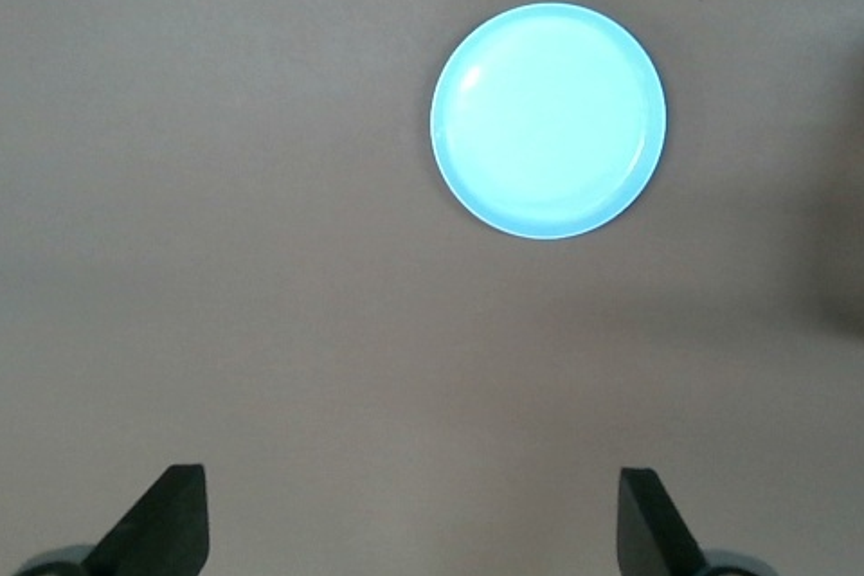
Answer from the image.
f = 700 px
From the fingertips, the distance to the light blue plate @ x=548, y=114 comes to 17.5 in.
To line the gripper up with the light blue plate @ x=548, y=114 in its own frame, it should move 3.3 in to the right and 5.2 in up.
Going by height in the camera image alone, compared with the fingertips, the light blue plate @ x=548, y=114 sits higher.
